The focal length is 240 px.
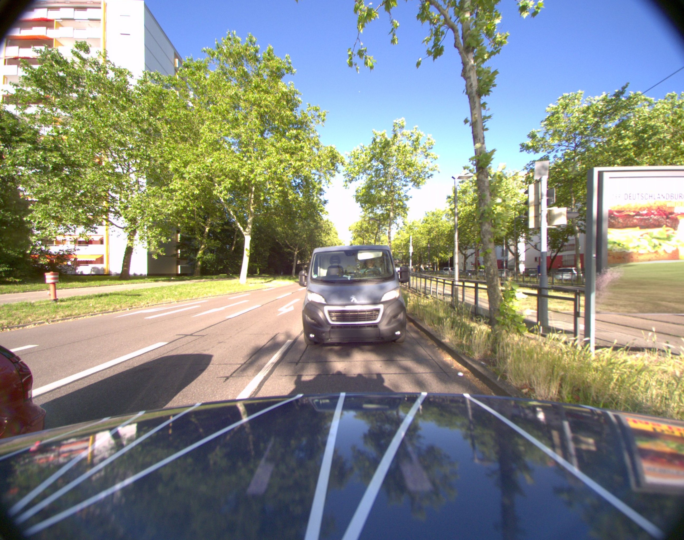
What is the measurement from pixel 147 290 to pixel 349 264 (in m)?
15.0

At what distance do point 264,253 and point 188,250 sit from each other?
12.0 meters

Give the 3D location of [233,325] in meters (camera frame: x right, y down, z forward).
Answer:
(-3.60, 1.74, 7.89)

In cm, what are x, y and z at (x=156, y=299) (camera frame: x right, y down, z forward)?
(-995, 143, 1283)

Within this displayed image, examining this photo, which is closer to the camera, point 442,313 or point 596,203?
point 596,203

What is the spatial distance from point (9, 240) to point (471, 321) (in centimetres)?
2326

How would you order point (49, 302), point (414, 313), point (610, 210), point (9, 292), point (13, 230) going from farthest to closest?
point (13, 230) → point (9, 292) → point (49, 302) → point (414, 313) → point (610, 210)

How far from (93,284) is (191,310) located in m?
11.6

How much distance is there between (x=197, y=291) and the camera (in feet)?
54.6

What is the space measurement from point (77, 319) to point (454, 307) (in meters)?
13.4

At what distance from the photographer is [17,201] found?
46.2ft

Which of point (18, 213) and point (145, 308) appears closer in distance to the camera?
point (145, 308)

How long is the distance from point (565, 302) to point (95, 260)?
47.4 metres

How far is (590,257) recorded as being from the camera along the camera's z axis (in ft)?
10.6

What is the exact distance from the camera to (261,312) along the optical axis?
1021cm

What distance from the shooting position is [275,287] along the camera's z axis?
79.8 ft

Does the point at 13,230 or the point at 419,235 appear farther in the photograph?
the point at 419,235

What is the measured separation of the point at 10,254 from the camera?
44.4 ft

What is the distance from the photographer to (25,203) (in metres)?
14.4

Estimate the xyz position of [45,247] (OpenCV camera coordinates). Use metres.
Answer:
(-20.64, -1.71, 16.67)

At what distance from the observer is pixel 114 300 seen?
11.6m

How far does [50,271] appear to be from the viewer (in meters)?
16.7

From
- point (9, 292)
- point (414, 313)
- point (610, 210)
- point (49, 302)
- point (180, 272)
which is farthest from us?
point (180, 272)
